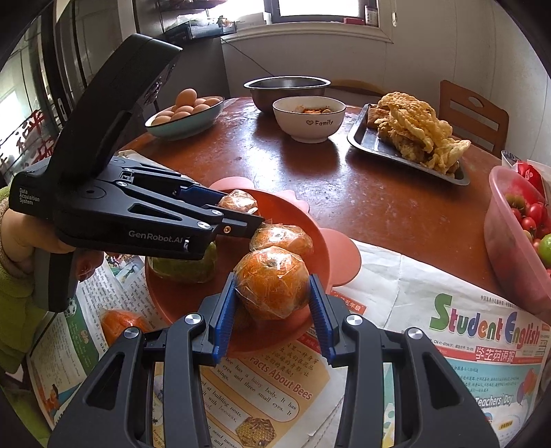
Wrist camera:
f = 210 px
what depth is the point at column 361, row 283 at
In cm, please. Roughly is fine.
around 15 centimetres
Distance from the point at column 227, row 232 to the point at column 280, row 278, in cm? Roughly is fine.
around 6 centimetres
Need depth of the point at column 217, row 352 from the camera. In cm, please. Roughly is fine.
around 6 centimetres
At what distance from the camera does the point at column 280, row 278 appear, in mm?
around 100 millimetres
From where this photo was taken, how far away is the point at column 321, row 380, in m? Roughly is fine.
around 0.11 metres
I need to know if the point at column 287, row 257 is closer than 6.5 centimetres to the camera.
no
